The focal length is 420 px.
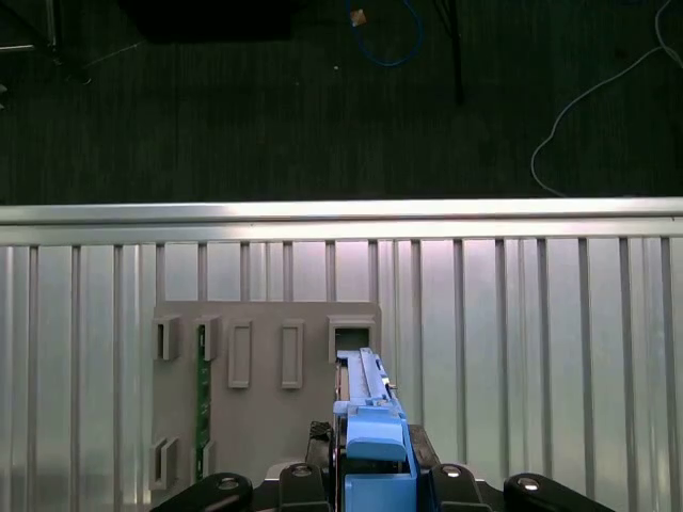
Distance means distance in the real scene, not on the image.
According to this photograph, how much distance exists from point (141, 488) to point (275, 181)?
93.4cm

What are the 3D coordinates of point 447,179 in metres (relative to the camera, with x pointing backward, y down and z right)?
(-1.222, -0.237, 0.307)

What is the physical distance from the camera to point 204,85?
121.6 centimetres

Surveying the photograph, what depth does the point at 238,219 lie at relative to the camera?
1.286 ft

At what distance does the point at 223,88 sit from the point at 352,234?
1014mm

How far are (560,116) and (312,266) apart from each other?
1169 millimetres

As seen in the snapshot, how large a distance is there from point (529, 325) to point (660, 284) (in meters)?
0.132

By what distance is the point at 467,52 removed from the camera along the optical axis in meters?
1.242

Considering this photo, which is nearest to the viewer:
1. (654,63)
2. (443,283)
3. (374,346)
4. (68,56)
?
(374,346)

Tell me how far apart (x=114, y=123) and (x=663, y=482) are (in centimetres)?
140.0

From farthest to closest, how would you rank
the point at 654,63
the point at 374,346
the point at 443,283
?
the point at 654,63 > the point at 443,283 > the point at 374,346

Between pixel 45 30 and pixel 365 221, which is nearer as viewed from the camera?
pixel 365 221

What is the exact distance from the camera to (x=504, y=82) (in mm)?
1242

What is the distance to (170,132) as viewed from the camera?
1211 mm

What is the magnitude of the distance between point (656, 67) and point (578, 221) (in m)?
1.246

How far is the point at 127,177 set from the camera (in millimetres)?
1208

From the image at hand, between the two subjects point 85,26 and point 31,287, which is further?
point 85,26

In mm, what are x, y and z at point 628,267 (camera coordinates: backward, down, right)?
(-397, 5, 272)

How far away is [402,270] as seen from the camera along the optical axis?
394 millimetres

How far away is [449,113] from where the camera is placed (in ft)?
4.042

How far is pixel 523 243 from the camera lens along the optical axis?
0.397 metres

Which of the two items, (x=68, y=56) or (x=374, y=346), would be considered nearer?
(x=374, y=346)

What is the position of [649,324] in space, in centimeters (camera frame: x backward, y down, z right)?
(-39.4, 6.0, 29.1)
